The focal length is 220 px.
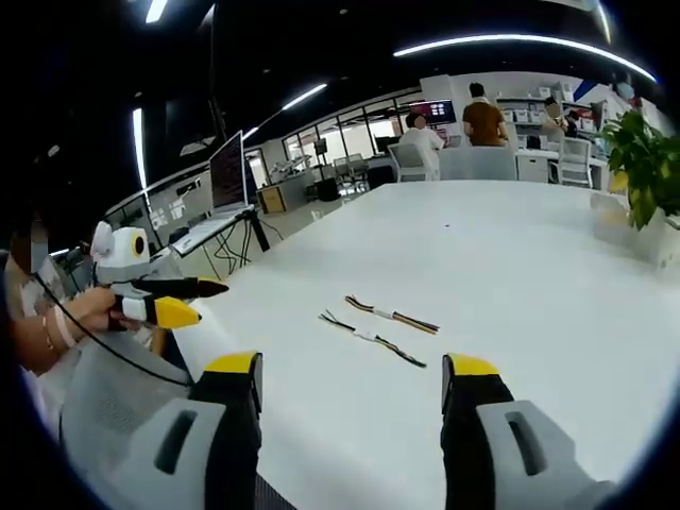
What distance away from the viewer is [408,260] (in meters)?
0.436

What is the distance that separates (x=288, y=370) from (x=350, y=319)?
11.9cm

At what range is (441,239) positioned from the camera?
480 millimetres

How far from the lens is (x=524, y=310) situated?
0.233m

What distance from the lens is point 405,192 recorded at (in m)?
0.970

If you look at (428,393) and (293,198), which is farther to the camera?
(293,198)

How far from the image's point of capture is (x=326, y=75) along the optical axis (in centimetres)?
346.8

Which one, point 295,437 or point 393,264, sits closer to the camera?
point 295,437

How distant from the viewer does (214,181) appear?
0.771 meters

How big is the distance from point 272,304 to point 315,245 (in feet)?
0.857

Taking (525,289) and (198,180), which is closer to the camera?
(525,289)

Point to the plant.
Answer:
(644,159)

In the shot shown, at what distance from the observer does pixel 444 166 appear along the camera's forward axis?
3.819 ft

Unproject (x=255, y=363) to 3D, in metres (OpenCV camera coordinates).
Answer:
(-0.043, 0.049, 0.091)

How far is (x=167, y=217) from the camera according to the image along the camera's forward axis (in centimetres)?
423.8

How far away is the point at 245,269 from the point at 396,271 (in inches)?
17.48

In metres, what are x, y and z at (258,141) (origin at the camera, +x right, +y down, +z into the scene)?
(-2.558, -3.393, 5.441)

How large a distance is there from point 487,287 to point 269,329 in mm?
361
